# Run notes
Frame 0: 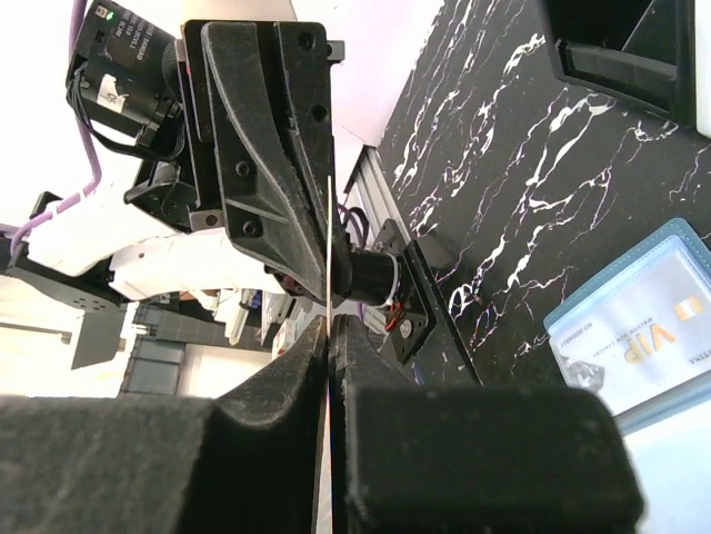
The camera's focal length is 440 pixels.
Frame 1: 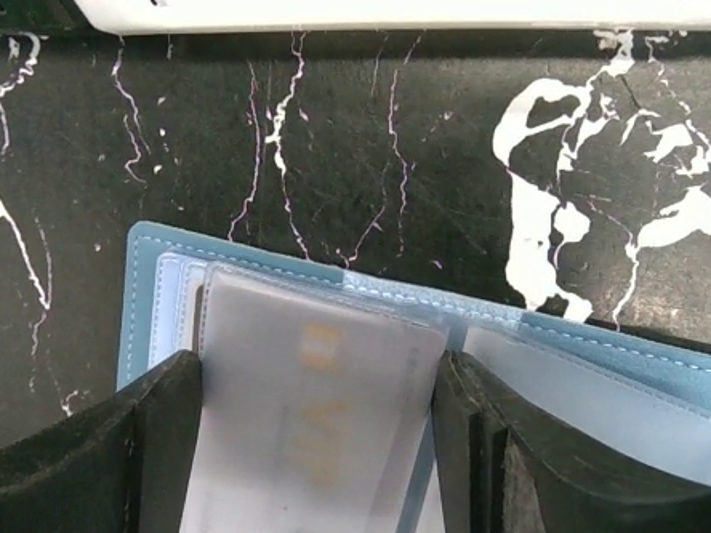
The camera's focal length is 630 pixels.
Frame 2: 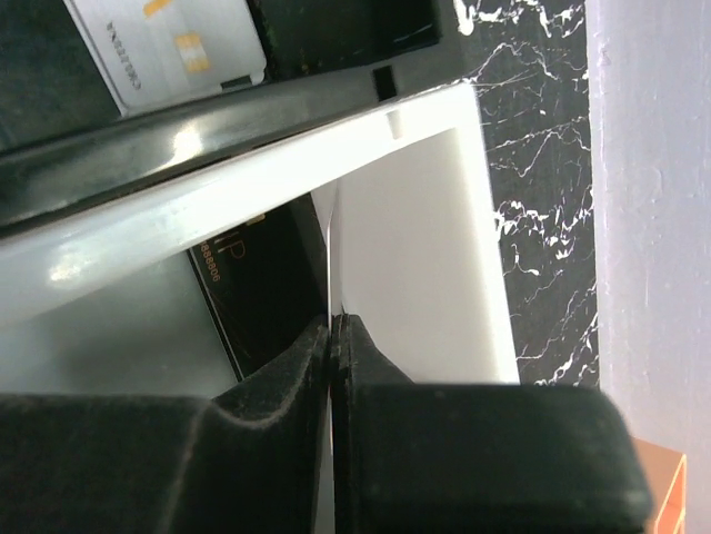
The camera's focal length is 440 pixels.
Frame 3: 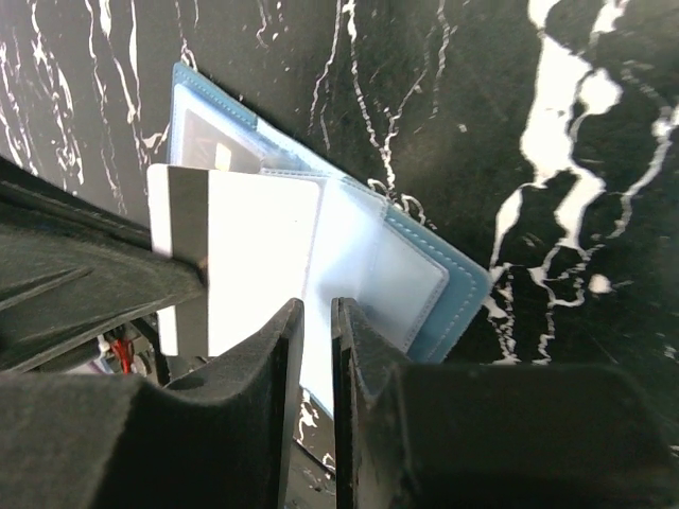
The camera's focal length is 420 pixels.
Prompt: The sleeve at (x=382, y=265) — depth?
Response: About 136mm.

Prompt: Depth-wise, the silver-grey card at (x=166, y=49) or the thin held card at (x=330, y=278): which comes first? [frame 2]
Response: The silver-grey card.

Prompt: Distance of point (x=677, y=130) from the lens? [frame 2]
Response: About 355mm.

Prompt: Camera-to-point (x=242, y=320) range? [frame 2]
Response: About 160mm.

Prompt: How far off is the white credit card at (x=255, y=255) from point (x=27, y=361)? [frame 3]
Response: About 81mm.

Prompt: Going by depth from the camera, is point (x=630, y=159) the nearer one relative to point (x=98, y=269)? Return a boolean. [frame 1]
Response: True

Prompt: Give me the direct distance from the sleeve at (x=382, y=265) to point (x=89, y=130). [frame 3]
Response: About 232mm.

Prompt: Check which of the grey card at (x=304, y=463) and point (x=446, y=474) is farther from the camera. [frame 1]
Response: The grey card at (x=304, y=463).

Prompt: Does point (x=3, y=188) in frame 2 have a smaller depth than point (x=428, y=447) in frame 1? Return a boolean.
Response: True

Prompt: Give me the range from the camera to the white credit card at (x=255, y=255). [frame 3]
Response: About 150mm.

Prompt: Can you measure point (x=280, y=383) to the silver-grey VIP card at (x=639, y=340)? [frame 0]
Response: About 212mm.

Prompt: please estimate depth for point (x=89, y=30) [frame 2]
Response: About 121mm.

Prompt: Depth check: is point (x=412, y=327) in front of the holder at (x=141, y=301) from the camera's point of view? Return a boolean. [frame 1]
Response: True

